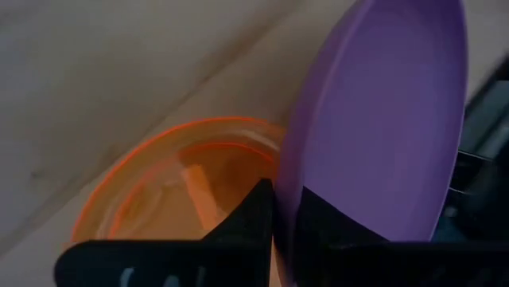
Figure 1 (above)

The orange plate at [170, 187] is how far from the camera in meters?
0.153 m
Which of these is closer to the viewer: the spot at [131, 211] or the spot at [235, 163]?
the spot at [131, 211]
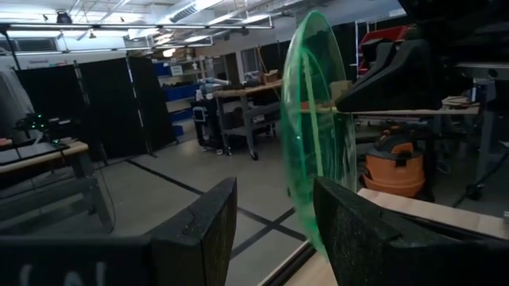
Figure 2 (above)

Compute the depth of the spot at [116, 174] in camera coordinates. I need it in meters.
4.273 m
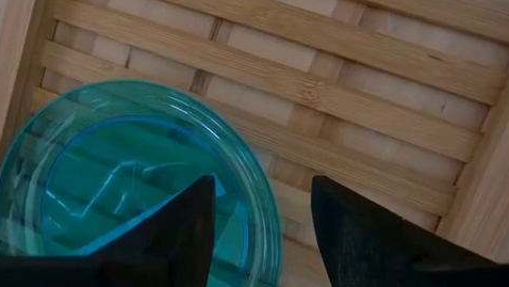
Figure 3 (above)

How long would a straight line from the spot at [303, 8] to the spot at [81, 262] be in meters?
0.156 m
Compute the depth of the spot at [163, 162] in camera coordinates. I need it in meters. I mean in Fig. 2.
4.532 m
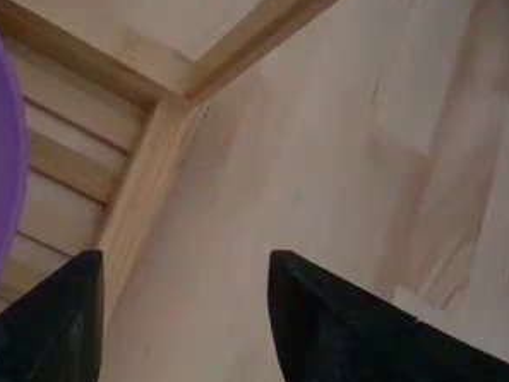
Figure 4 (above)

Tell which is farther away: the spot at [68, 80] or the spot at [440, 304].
the spot at [440, 304]
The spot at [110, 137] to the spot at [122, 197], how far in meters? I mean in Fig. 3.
0.034 m
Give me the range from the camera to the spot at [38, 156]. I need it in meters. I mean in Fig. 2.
2.082 m
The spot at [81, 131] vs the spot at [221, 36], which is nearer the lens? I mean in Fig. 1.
the spot at [81, 131]
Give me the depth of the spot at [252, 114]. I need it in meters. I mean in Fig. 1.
0.171 m
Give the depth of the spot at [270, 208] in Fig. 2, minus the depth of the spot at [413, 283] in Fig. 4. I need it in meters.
2.269 m
